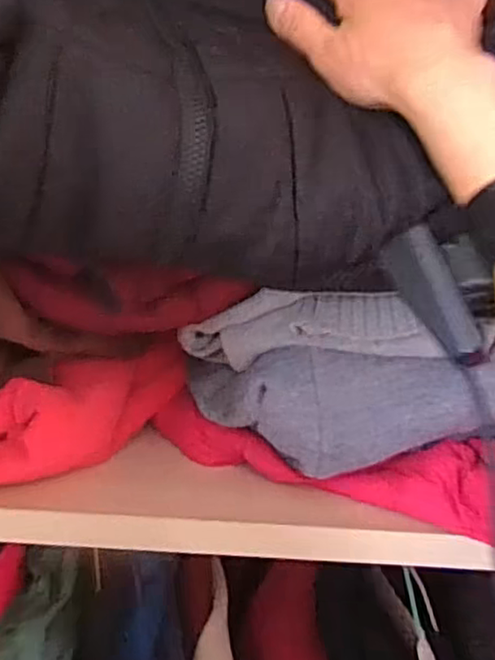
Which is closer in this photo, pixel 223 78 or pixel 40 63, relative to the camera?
pixel 40 63

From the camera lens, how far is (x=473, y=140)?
0.999ft

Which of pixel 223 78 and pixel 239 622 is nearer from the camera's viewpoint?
pixel 223 78

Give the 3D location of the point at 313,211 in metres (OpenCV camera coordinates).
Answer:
(0.033, -0.065, 0.338)

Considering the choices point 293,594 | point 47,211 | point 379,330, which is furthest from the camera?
point 293,594

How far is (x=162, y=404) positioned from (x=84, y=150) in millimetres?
252

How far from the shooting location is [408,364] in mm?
417

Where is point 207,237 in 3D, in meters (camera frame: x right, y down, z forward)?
(-0.022, -0.050, 0.325)

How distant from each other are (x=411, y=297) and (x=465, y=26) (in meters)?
0.16

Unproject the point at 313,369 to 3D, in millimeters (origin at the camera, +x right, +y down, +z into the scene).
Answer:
(38, 21, 414)

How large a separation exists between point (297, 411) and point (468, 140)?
0.607ft

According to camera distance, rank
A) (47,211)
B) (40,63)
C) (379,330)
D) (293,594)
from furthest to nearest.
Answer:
1. (293,594)
2. (379,330)
3. (47,211)
4. (40,63)

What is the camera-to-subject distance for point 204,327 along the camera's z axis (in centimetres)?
45.2

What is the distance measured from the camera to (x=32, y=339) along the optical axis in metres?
0.38

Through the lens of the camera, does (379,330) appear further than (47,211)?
Yes

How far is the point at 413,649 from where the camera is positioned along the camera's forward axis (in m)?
0.60

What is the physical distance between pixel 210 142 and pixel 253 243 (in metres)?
0.06

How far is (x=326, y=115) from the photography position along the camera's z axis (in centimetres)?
35.5

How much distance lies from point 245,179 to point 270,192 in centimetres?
1.5

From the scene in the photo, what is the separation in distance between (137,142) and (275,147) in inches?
2.89

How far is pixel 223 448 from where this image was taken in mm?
461

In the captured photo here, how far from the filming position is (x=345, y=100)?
37.4 centimetres

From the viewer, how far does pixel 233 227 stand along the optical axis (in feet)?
1.07
